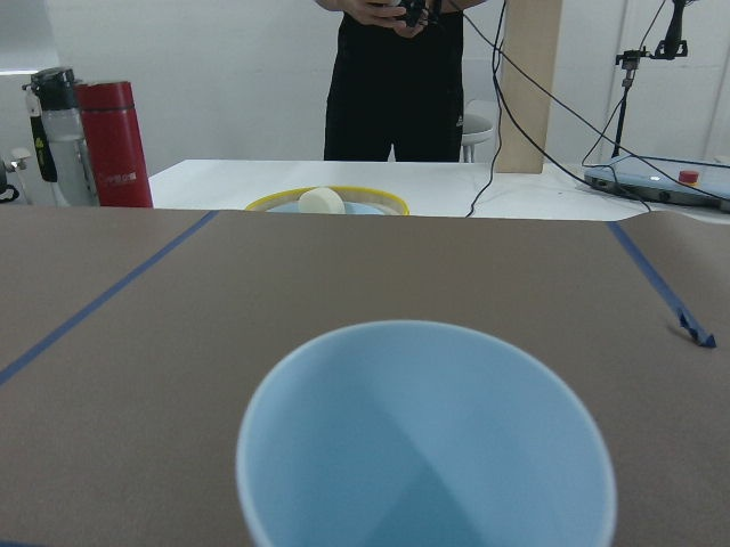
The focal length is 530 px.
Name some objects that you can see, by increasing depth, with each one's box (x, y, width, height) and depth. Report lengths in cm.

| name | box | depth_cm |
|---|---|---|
| red thermos bottle | [75, 81, 78, 126] | 63.0 |
| clear water bottle | [29, 67, 69, 138] | 70.7 |
| white round object | [298, 187, 48, 27] | 72.4 |
| yellow rimmed plate | [245, 186, 164, 29] | 77.5 |
| black tripod | [611, 0, 80, 157] | 115.8 |

